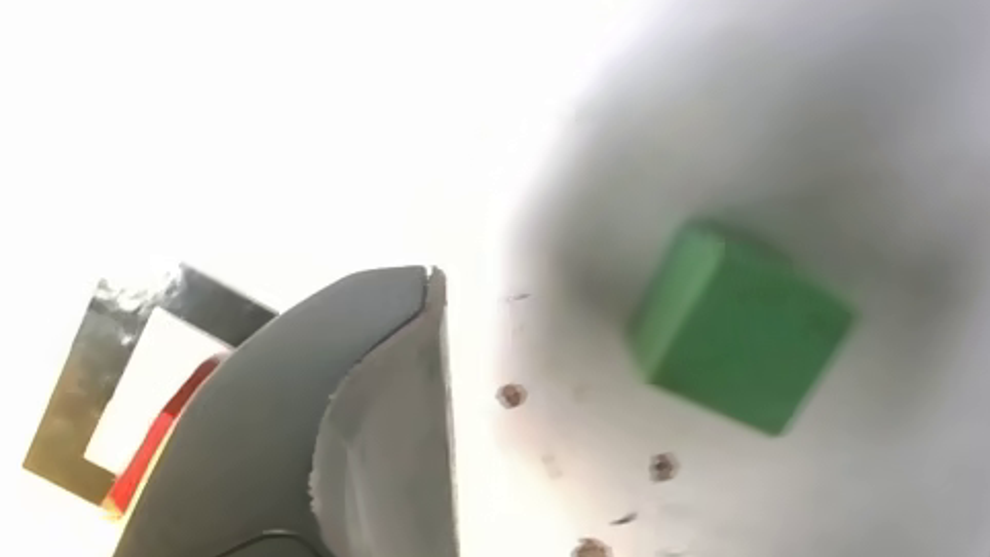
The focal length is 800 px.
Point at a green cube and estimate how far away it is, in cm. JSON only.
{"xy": [744, 323], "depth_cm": 19.6}
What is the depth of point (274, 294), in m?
0.243
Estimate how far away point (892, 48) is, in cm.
20.9
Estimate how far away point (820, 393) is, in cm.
24.6
